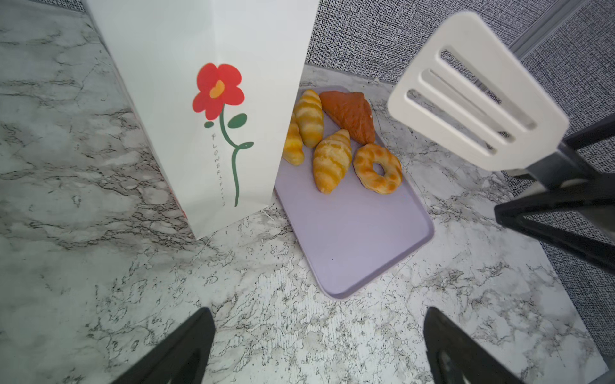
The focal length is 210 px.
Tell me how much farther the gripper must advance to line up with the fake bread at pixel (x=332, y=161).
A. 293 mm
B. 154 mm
A. 293 mm
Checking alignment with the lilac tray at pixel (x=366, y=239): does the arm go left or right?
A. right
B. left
A. right
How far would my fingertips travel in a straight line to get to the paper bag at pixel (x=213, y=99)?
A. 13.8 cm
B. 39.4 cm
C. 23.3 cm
A. 13.8 cm
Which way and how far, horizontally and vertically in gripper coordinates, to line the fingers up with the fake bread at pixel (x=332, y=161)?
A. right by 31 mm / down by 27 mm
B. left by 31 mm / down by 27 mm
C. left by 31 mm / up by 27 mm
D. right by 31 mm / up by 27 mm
A. right by 31 mm / down by 27 mm
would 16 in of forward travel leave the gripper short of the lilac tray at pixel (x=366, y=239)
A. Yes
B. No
B. No
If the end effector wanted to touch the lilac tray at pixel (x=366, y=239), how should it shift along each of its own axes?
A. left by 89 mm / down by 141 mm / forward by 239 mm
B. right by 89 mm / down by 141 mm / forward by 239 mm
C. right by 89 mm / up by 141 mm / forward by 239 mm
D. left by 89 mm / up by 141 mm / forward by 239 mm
B. right by 89 mm / down by 141 mm / forward by 239 mm
